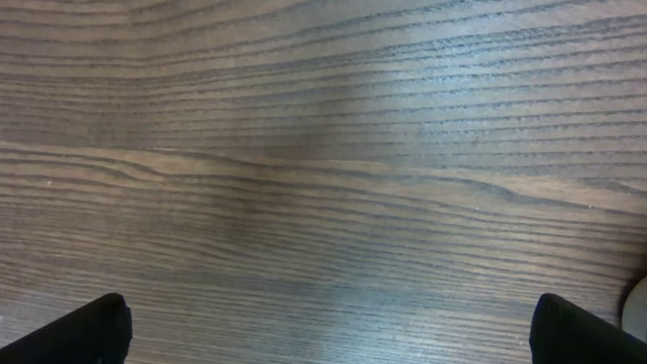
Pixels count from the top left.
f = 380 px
Prompt: closer to camera: point <345, 86> or point <150, 317>?
Response: point <345, 86>

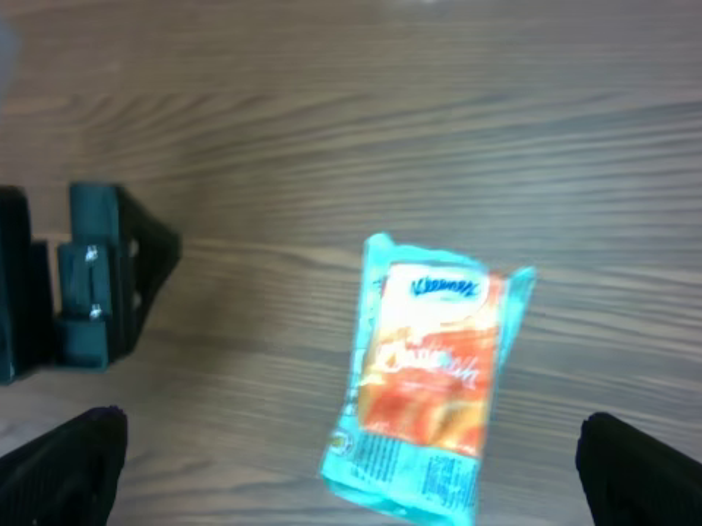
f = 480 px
Prompt: closer to camera: point <654, 468> or point <107, 79>?
Response: point <654, 468>

